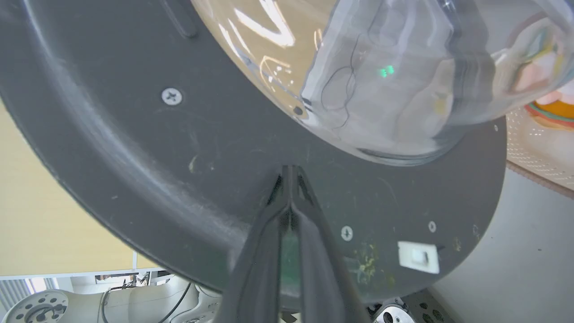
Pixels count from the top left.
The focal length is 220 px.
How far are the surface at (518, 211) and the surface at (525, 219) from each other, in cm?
My estimate is 1.7 cm.
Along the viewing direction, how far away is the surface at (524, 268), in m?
0.389 m or so.
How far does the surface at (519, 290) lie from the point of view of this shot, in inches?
About 15.3 in.
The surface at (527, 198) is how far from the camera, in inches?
The depth is 15.7 in.
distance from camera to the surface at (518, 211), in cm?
The depth is 40.9 cm.
